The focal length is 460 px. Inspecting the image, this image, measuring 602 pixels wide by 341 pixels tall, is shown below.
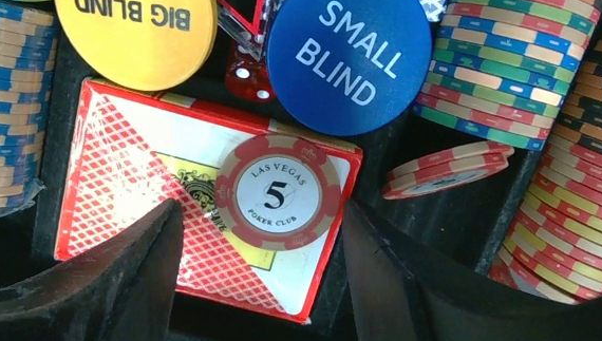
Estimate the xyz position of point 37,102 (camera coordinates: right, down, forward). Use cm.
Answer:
(-8.0, -2.0, 13.2)

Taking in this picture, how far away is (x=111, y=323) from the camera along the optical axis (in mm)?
80

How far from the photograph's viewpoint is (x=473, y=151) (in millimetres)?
131

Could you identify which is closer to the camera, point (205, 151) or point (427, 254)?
point (427, 254)

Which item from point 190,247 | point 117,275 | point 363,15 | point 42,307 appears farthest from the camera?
point 190,247

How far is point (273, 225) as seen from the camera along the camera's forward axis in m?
0.149

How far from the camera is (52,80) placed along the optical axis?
0.452 feet

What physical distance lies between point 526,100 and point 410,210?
0.210 feet

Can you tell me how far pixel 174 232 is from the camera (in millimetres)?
131

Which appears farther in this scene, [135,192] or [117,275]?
[135,192]

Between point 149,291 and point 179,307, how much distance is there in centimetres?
5.8

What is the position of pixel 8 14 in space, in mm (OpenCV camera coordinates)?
(-78, -42, 114)

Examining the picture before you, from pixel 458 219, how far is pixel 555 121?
4.7 centimetres

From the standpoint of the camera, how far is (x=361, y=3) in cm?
12.5

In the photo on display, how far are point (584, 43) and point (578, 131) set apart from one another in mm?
28

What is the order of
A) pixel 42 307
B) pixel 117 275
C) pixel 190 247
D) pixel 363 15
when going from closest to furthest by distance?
pixel 42 307 < pixel 117 275 < pixel 363 15 < pixel 190 247

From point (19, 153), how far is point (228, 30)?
74 millimetres

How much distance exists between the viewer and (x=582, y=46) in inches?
4.83

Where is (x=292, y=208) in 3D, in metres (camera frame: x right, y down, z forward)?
(-0.003, 0.012, 0.147)

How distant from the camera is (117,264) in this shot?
0.290ft

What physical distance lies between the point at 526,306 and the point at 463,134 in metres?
0.078

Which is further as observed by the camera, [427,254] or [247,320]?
[247,320]

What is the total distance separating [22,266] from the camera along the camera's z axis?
15.2 cm
